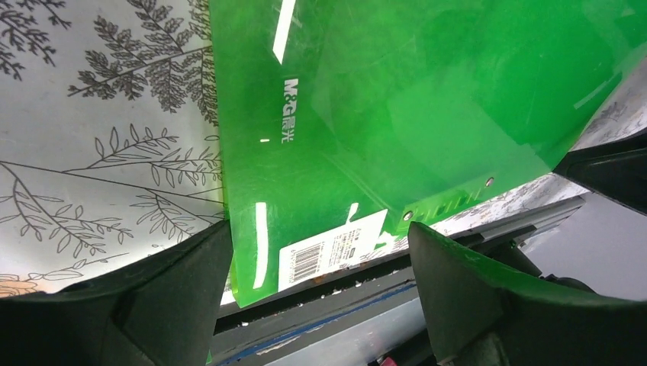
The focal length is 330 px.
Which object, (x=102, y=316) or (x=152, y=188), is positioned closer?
(x=102, y=316)

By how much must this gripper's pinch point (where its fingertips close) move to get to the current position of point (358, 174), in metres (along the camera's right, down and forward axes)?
(0.019, -0.025, 0.017)

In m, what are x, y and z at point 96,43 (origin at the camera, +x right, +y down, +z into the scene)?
(-0.056, -0.035, 0.079)

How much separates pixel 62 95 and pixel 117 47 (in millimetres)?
19

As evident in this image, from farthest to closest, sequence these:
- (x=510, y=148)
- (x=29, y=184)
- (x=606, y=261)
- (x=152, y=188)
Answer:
(x=606, y=261) > (x=510, y=148) > (x=152, y=188) > (x=29, y=184)

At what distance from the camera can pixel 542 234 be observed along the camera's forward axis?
671 mm

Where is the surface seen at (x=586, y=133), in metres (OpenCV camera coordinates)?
(0.264, -0.054, 0.327)

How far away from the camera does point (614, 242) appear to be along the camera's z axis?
2.078ft

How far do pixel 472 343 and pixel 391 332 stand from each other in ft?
1.847

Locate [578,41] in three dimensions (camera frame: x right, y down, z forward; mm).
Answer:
(146, -84, 187)

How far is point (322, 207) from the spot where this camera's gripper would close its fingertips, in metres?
0.022

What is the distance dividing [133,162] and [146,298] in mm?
51

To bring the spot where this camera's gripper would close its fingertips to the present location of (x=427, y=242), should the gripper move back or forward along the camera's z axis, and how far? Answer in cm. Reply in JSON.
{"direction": "back", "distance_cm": 2.6}

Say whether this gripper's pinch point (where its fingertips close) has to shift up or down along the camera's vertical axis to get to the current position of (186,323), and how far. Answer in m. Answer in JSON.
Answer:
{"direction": "down", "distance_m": 0.023}

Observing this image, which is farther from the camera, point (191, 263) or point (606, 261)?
point (606, 261)

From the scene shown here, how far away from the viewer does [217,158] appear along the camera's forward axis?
0.404 ft

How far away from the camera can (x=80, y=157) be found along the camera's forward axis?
9.7 centimetres

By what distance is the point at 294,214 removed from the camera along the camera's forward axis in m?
0.161

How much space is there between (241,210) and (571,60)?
21.4cm

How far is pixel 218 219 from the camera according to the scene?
148 millimetres

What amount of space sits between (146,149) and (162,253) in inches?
1.34

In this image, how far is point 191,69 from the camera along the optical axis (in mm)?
95

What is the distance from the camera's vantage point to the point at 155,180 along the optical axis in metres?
0.116

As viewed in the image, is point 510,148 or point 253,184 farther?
point 510,148

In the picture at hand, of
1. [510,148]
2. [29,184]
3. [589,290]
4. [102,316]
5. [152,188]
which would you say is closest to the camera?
[102,316]

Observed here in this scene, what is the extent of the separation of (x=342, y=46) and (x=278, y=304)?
218 mm

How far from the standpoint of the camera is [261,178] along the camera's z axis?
0.136 meters
